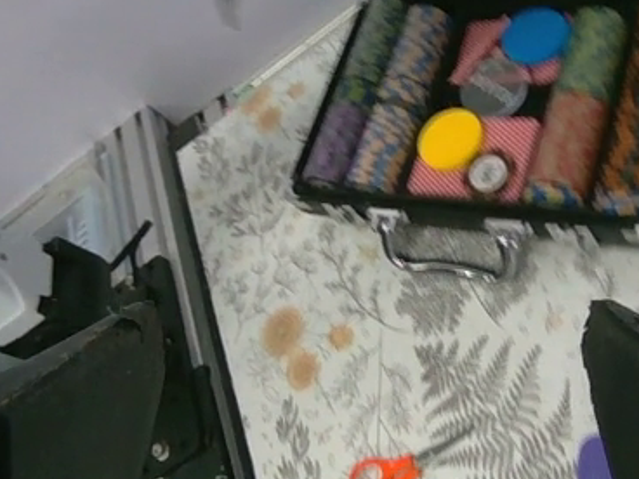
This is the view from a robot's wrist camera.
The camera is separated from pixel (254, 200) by 676mm.
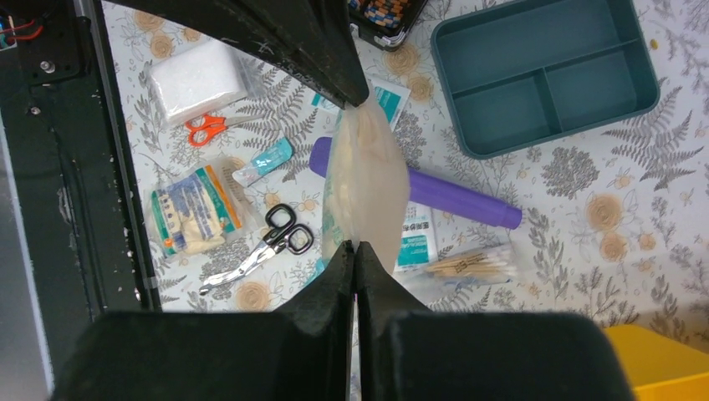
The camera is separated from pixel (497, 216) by 382mm.
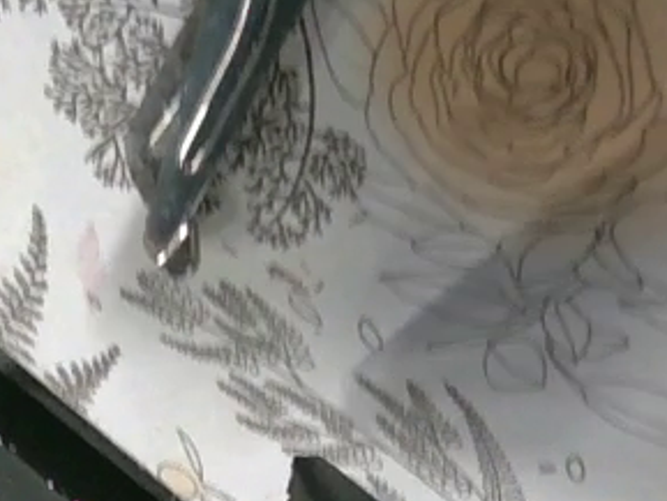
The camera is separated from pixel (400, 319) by 146mm.
